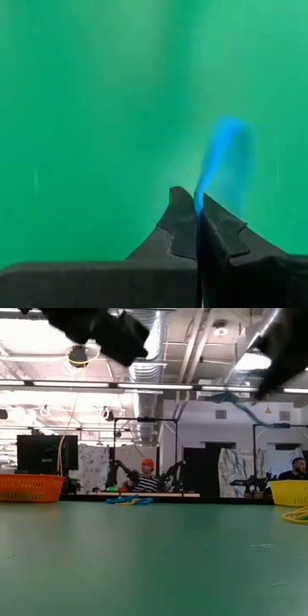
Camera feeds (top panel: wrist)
For the surface at 128,50 versus the surface at 115,228, closer to the camera is the surface at 115,228.
Seen from the camera, the surface at 211,78 lies further off than the surface at 276,231 by about 1.6 inches.
The surface at 276,231 and the surface at 73,99 are 8.3 inches apart.
